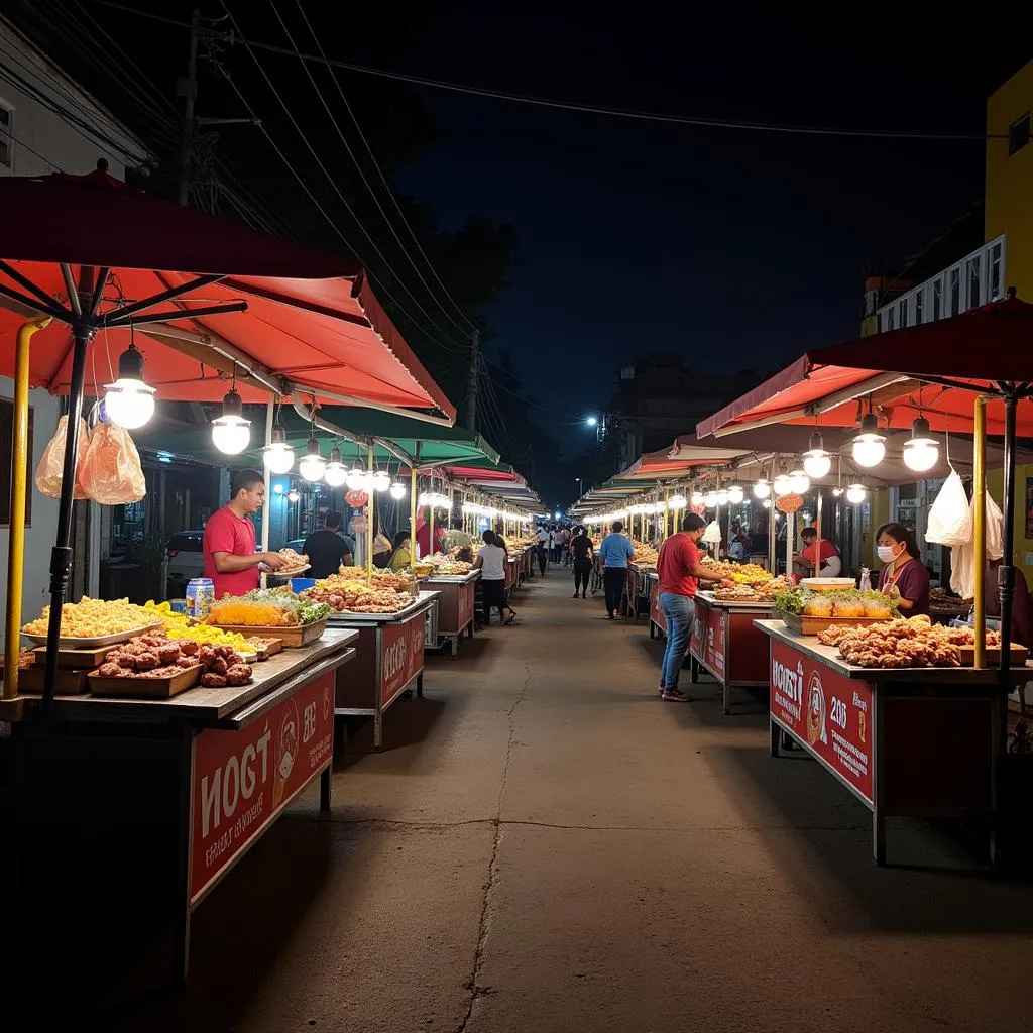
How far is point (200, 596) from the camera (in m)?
6.254
